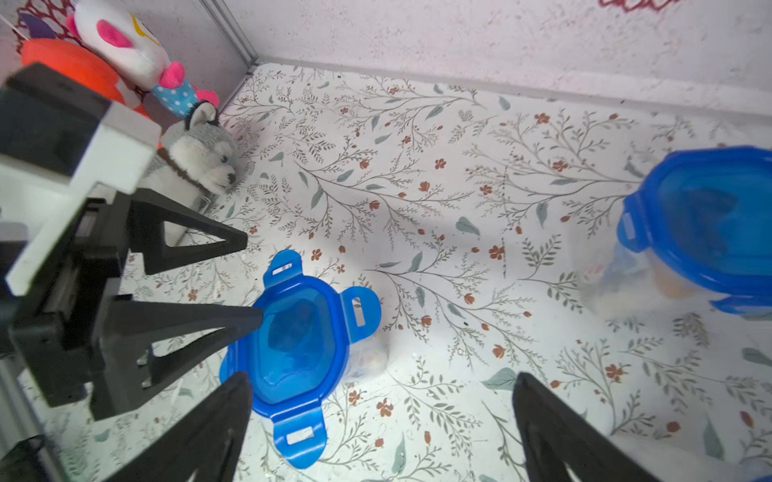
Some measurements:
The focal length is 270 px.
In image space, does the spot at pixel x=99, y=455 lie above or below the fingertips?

below

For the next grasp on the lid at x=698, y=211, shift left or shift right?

right

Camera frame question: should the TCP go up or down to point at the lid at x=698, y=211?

up

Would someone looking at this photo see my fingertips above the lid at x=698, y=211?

no

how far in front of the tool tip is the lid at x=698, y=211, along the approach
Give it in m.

0.094 metres

